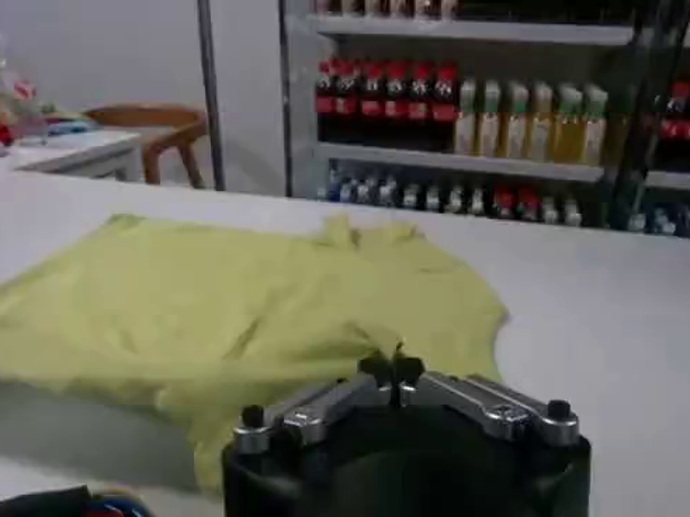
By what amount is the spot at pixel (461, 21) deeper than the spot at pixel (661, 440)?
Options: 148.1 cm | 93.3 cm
93.3 cm
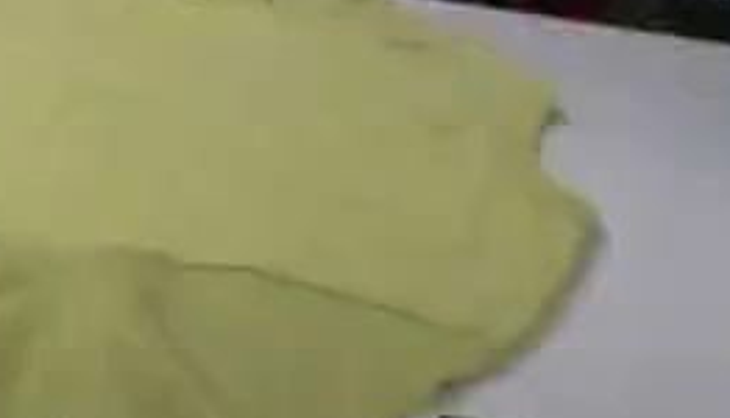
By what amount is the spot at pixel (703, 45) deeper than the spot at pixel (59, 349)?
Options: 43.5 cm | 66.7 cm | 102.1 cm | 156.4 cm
43.5 cm
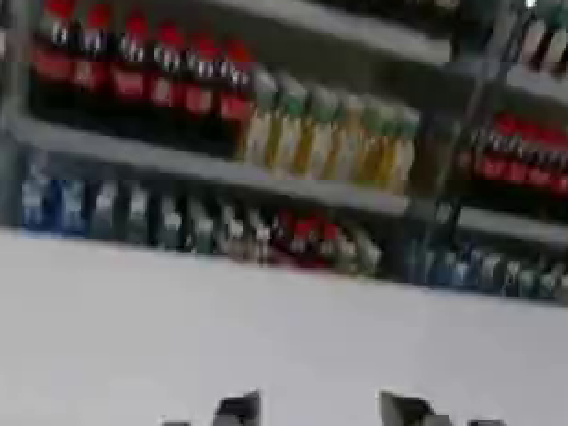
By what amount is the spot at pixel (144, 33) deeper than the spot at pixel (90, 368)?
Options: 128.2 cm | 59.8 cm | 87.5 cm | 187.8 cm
87.5 cm
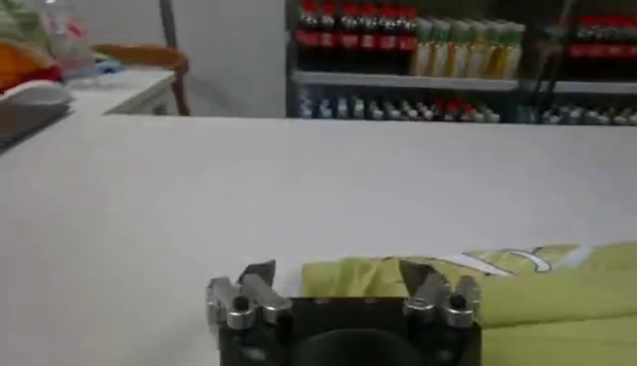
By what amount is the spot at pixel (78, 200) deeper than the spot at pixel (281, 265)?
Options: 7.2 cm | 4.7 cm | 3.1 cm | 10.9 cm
7.2 cm
